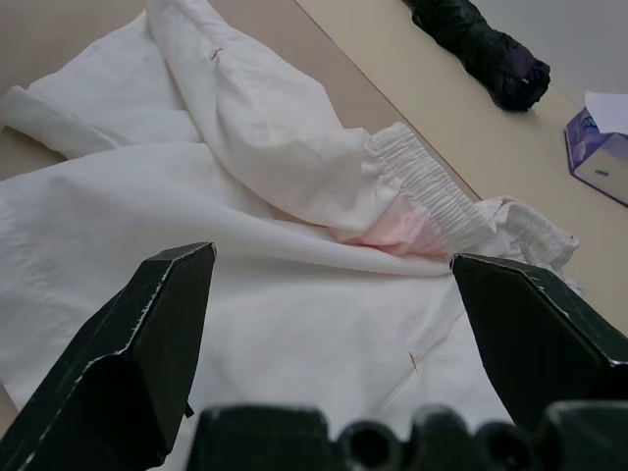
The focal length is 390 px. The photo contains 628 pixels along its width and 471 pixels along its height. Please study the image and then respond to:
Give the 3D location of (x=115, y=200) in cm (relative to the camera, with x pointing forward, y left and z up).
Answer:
(16.6, 8.5, 1.4)

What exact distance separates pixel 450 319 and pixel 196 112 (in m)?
0.209

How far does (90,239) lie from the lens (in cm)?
16.3

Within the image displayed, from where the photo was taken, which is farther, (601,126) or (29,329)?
(601,126)

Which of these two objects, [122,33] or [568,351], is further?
[122,33]

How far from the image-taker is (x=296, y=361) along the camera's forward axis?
190 mm

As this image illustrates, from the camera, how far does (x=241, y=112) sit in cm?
23.5

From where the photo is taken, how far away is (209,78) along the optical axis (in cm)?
25.8

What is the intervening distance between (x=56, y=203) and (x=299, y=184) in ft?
0.406

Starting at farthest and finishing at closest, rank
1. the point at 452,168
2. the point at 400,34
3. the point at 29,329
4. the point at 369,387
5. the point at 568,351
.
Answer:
1. the point at 400,34
2. the point at 452,168
3. the point at 369,387
4. the point at 29,329
5. the point at 568,351

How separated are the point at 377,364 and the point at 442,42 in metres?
0.502

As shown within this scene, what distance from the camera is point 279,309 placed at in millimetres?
204

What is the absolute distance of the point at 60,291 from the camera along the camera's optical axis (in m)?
0.159

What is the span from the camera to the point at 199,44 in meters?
0.269

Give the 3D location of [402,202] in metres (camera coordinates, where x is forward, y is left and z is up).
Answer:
(0.256, -0.059, 0.021)

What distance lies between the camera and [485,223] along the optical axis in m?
0.268

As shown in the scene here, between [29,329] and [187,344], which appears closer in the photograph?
[187,344]

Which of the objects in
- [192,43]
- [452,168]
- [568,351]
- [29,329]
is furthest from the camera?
[452,168]

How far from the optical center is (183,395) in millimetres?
74

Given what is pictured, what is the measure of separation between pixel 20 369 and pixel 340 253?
0.160 meters

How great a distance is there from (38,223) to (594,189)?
1.703 ft

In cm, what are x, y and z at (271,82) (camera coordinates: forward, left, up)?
(25.6, 2.8, 10.0)

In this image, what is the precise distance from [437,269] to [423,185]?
2.20 inches
